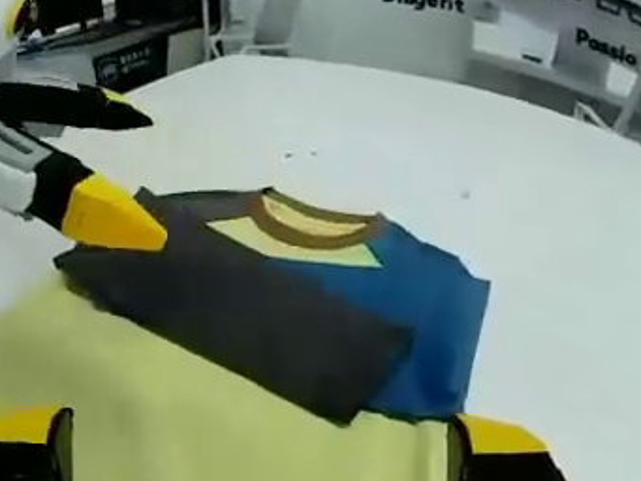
| point-to-point distance the surface at (467, 55)–the surface at (484, 115) | 124.4cm |
| measured distance the surface at (429, 247) to the surface at (450, 258) | 2.3cm |
| the surface at (510, 382) camera range | 24.9cm |
| depth to the surface at (429, 247) | 35.7cm |
| est. distance the surface at (510, 382) to the surface at (51, 47) | 256.5cm |
